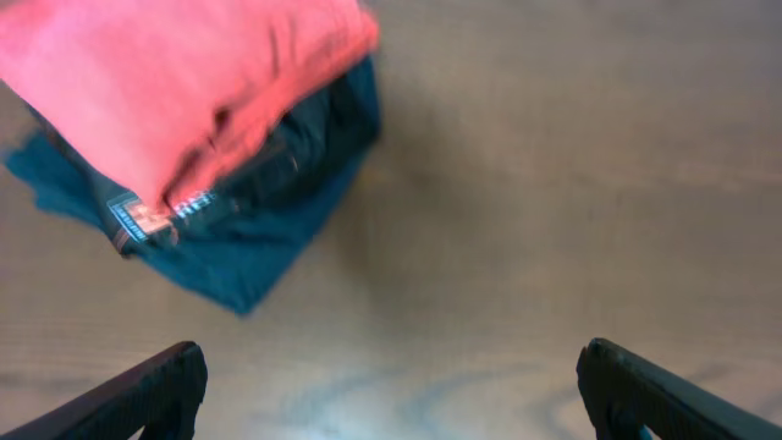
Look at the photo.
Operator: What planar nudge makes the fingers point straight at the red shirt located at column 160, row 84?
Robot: left 14.5 cm, up 4.0 cm
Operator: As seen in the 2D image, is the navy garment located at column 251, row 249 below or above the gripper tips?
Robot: above
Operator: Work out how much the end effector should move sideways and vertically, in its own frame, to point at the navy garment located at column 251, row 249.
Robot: left 11.5 cm, down 9.0 cm
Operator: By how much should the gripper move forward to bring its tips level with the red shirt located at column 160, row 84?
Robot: 18.6 cm
